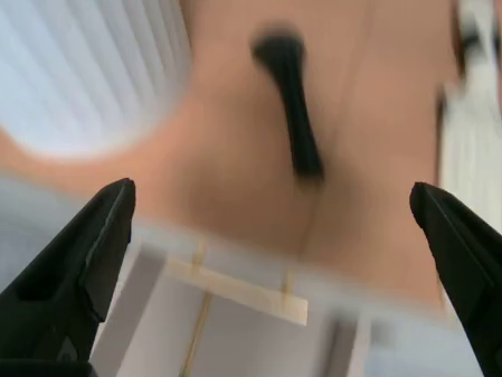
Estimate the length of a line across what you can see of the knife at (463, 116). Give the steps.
Real span ≈ 5.8 cm
Endpoints: (437, 116), (501, 116)
Apparent span = 501 - 437 = 64 px
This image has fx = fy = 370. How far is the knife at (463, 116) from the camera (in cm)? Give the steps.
Depth = focal length · real span / apparent span = 370 · 5.8 / 64 = 33.5 cm
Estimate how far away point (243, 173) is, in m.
0.30
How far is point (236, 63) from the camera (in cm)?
34.6
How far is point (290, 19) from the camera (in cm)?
38.4
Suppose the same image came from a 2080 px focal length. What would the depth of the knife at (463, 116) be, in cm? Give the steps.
Depth = focal length · real span / apparent span = 2080 · 5.8 / 64 = 188.5 cm
